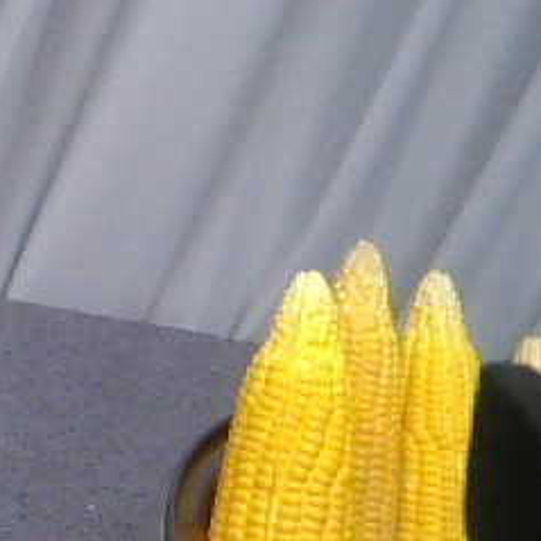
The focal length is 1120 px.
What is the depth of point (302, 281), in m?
0.398
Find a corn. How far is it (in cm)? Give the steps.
Location: (284, 492)
Opposite edges: (214, 513), (350, 515)
Apparent size = sqrt((350 - 214)^2 + (515 - 513)^2) = 136 px
True size ≈ 4.4 cm
Depth = focal length * true size / apparent size = 1120 * 4.4 / 136 = 36.2 cm
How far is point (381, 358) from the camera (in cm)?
42.2
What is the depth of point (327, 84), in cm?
76.0
